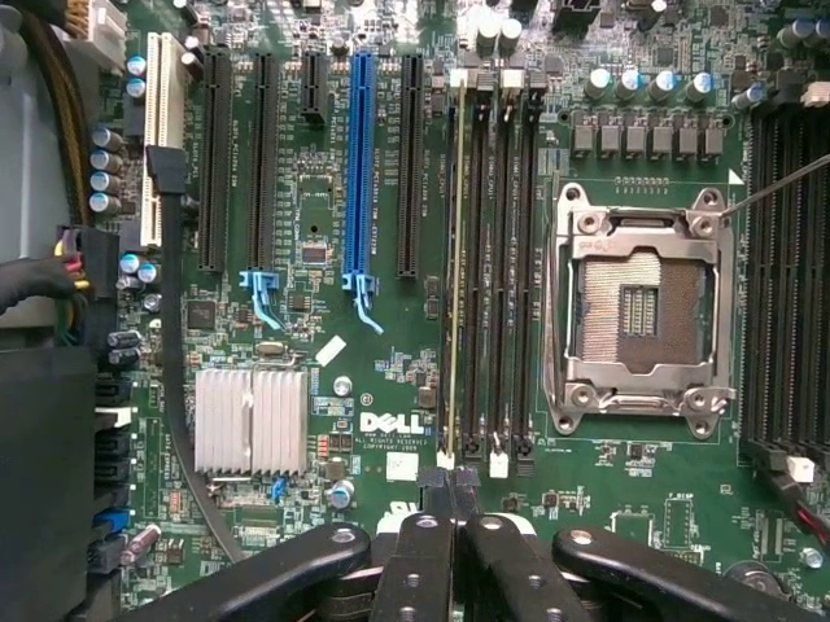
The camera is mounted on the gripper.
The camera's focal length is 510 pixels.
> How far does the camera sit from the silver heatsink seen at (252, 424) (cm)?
The depth is 21 cm.
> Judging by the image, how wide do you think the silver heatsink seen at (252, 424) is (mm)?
45 mm, roughly.
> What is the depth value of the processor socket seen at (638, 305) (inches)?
8 in or so.
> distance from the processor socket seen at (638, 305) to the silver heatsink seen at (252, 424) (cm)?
Roughly 16 cm.
